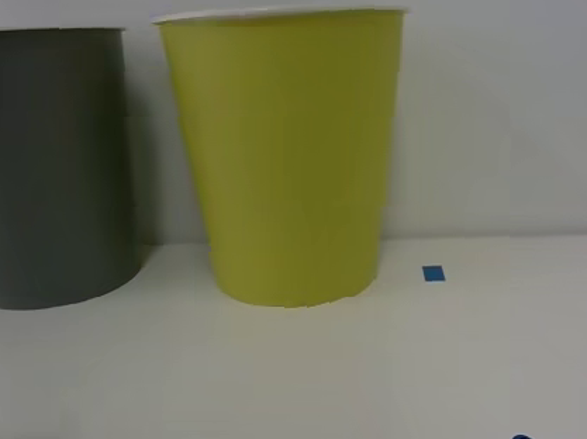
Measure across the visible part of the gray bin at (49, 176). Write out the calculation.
True span ≈ 22.8 cm
Edges: (45, 30), (55, 304)
Span in pixels = √((55 - 45)² + (304 - 30)²) = 274 px
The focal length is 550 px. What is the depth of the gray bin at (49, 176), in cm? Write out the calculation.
Depth = focal length × true span / span in pixels = 550 × 22.8 / 274 = 45.8 cm
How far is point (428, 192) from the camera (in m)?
0.605
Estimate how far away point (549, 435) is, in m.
0.311
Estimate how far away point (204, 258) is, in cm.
60.1
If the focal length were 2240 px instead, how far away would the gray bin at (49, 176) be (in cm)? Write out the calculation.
Depth = focal length × true span / span in pixels = 2240 × 22.8 / 274 = 186.4 cm
